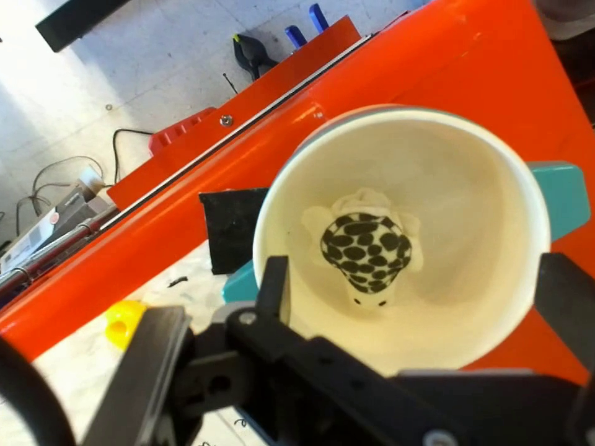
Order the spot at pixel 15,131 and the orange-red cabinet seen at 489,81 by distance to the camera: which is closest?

The orange-red cabinet seen at 489,81.

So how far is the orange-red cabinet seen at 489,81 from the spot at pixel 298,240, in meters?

About 0.125 meters.

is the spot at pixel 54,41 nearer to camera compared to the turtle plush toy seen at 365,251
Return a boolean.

False

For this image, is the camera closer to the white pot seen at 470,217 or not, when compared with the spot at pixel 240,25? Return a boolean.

True

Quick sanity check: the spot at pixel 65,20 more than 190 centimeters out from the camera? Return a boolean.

False

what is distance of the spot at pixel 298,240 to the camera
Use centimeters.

About 23.0 centimeters.

